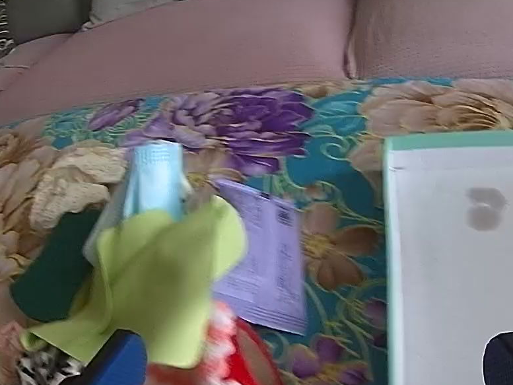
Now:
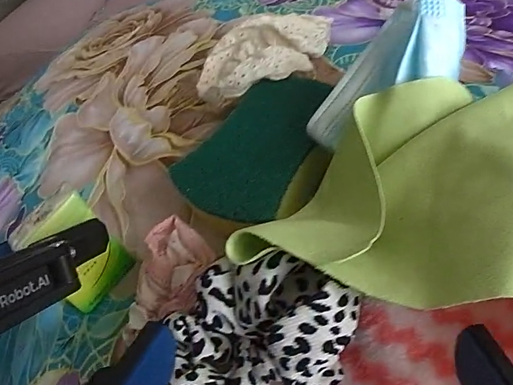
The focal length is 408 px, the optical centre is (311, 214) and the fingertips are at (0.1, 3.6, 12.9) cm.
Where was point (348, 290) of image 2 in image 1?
[85, 362]
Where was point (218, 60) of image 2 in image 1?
[43, 195]
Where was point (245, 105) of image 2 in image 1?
[55, 234]
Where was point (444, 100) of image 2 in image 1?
[154, 227]
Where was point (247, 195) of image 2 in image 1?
[51, 303]
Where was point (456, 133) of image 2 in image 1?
[157, 251]
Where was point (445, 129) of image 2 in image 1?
[153, 248]
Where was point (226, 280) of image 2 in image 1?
[30, 362]
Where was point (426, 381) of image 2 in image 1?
out of view
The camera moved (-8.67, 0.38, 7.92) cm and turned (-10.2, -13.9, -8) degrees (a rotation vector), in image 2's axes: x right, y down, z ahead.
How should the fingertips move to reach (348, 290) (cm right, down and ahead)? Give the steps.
In image 1: (85, 362)
Lens distortion: too large to triangulate
Depth ≈ 12.6 cm
Right of the camera = (x - centre x) · depth / focal length = (348 - 311) · 12.6 / 408 = 1.1 cm
Down from the camera = (y - centre y) · depth / focal length = (290 - 214) · 12.6 / 408 = 2.3 cm
Offset = (right, down, depth) - fingertips = (1.1, 2.3, 12.6) - (0.1, 3.6, 12.9) = (1.0, -1.3, -0.3) cm
Between the fingers? maybe
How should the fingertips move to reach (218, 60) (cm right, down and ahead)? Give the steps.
In image 1: (43, 195)
Lens distortion: too large to triangulate
Depth ≈ 26.3 cm
Right of the camera ≈ -6.5 cm
Down from the camera ≈ -10.7 cm
Offset = (right, down, depth) - fingertips = (-6.5, -10.7, 26.3) - (0.1, 3.6, 12.9) = (-6.6, -14.3, 13.4) cm
Between the fingers? no
